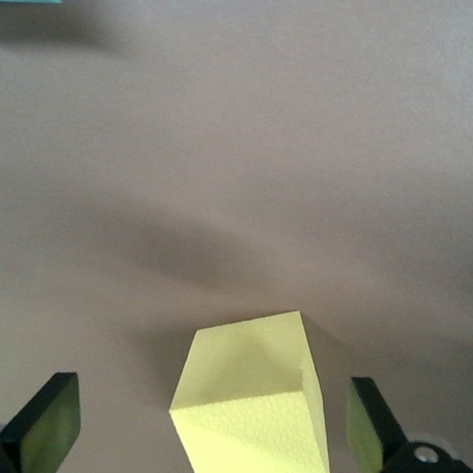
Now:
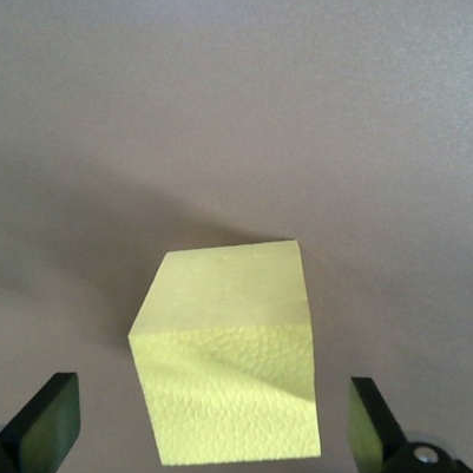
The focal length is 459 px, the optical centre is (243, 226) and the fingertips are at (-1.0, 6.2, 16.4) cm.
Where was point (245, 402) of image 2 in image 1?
[264, 455]
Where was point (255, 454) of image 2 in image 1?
out of view
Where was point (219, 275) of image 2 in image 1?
[237, 351]
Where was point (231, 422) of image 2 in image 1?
[256, 471]
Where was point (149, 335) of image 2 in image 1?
[183, 409]
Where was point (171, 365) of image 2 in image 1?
[203, 431]
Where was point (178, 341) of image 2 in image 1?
[205, 413]
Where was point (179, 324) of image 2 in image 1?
[206, 399]
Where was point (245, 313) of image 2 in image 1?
[255, 386]
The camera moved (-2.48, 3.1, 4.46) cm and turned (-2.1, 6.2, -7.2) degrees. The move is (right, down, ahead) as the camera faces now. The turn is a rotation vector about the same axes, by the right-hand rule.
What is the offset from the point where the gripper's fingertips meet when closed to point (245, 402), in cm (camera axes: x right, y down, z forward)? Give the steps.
Same point in image 1: (264, 455)
Lens distortion: small
Without the rotation = (264, 455) rotated by (2.1, -6.2, 7.2) degrees = (187, 433)
Disparity in x = 187 - 245 = -58 px
Pixels from centre = 187 - 243 = -56 px
Depth = (focal length * move right - pixels from centre * move ahead) / disparity = (459 * (-2.48) - (-56) * 4.46) / (-58) = (-1138.32 - (-249.76)) / (-58) = -888.56 / (-58) = 15.3 cm
Right of the camera = (x - centre x) * depth / focal length = (245 - 243) * 15.3 / 459 = 0.1 cm
Down from the camera = (y - centre y) * depth / focal length = (402 - 226) * 15.3 / 459 = 5.9 cm
Offset = (right, down, depth) - fingertips = (0.1, 5.9, 15.3) - (-1.0, 6.2, 16.4) = (1.1, -0.3, -1.1) cm
Would closing now pinch that exact spot? yes
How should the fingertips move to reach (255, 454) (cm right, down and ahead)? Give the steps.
Same point in image 1: out of view, so can't triangulate
Depth by eye ≈ 16.4 cm
Right of the camera = (x - centre x) * depth / focal length = (255 - 243) * 16.4 / 459 = 0.4 cm
Down from the camera = (y - centre y) * depth / focal length = (454 - 226) * 16.4 / 459 = 8.1 cm
Offset = (right, down, depth) - fingertips = (0.4, 8.1, 16.4) - (-1.0, 6.2, 16.4) = (1.4, 1.9, 0.0) cm
Would closing now pinch that exact spot? no
